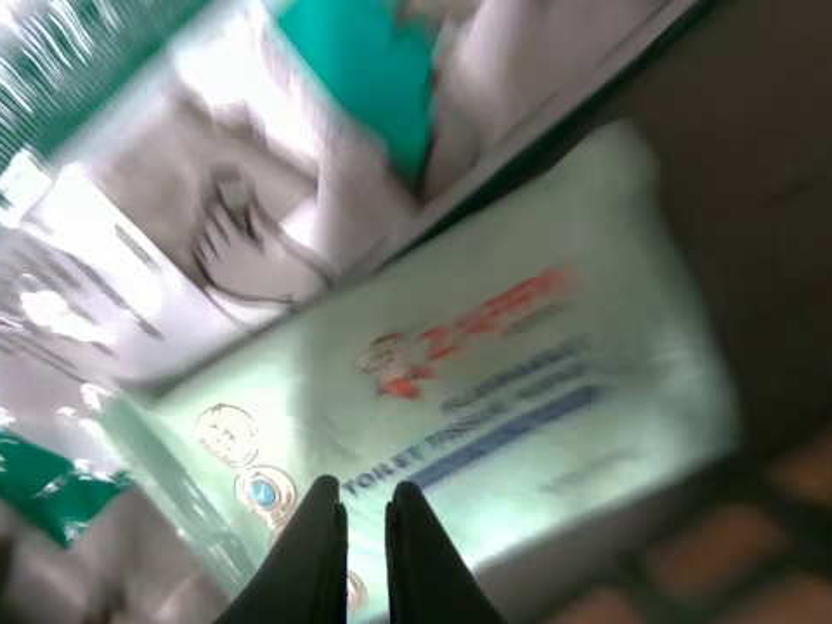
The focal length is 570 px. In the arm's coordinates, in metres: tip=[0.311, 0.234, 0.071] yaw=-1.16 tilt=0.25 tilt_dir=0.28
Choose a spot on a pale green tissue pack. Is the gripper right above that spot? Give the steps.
Pale green tissue pack: at (505, 378)
Where the gripper would land: (363, 428)
Gap right in the image ≈ 0.033 m
Gap up in the image ≈ 0.012 m
Image right, in the arm's axes = (cos(yaw), sin(yaw)) = (cos(-1.16), sin(-1.16)) = (0.399, -0.917)
Image up, in the arm's axes = (-sin(yaw), cos(yaw)) = (0.917, 0.399)
Move = gap right × image right + gap up × image up = 0.033 × (0.399, -0.917) + 0.012 × (0.917, 0.399) = (0.024, -0.025) m
Target = tip + move = (0.311, 0.234) + (0.024, -0.025) = (0.335, 0.209) m
Distance to move = √(0.024² + (-0.025)²) = 0.035 m
Lined up (within 0.02 m)? 0.035 ≥ 0.02, so no
